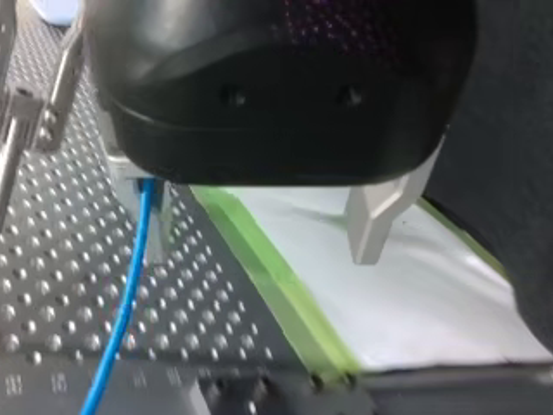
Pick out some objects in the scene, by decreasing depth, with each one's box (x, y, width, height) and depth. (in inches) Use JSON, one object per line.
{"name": "green tape", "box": [416, 199, 92, 81], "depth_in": 28.7}
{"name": "white paper sheet", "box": [226, 188, 325, 182], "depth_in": 19.8}
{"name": "green tape", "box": [192, 187, 167, 195], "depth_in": 13.8}

